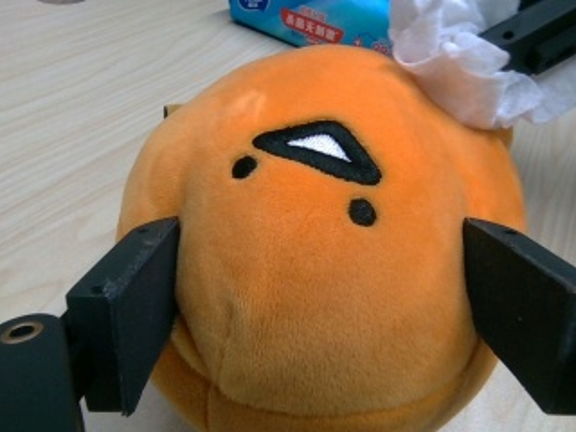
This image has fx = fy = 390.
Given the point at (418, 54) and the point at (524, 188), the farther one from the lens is the point at (524, 188).
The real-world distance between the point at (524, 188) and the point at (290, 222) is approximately 22 cm.
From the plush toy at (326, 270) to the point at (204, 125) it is 5 cm.
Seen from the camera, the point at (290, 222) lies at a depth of 8 cm.
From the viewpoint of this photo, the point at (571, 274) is 7 cm away.
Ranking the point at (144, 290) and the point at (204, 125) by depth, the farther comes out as the point at (204, 125).
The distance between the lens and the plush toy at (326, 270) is 7 cm.
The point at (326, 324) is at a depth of 7 cm.
